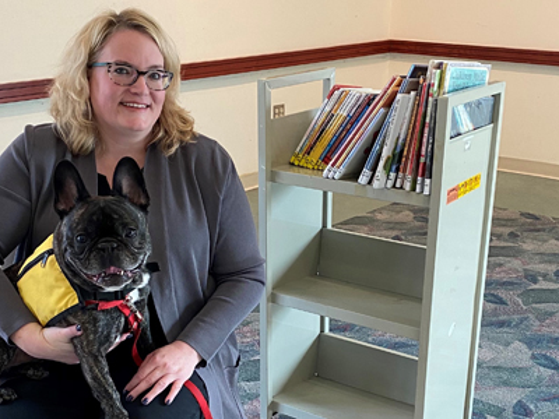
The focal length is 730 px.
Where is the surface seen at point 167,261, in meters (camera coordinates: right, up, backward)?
(-0.22, -0.10, -1.44)

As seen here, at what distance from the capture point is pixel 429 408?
1.98 m

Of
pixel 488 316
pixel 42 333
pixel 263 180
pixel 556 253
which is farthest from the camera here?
pixel 556 253

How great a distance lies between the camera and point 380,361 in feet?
7.16

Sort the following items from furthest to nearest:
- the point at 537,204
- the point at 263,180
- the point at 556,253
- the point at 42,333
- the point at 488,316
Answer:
the point at 537,204
the point at 556,253
the point at 488,316
the point at 263,180
the point at 42,333

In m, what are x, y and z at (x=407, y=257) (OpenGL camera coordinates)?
(0.36, -0.14, -2.10)

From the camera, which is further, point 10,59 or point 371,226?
point 371,226

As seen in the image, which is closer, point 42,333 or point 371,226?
point 42,333

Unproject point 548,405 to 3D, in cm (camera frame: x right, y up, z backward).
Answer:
(88, -65, -243)

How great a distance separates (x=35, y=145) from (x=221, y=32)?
3.22 metres

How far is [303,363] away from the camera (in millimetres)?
2289

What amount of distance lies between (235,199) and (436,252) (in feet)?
1.83

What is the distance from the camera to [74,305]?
1.28 metres

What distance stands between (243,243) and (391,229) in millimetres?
2669

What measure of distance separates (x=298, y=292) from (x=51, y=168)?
2.88 ft

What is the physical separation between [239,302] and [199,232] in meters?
0.17

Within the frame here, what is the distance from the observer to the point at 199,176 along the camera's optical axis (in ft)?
4.98

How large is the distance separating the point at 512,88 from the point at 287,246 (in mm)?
3790

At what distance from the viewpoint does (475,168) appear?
1.93m

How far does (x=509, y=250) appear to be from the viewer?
3.82 metres

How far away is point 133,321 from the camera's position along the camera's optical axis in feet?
4.35

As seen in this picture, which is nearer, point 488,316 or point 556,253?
point 488,316

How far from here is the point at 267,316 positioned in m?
2.10
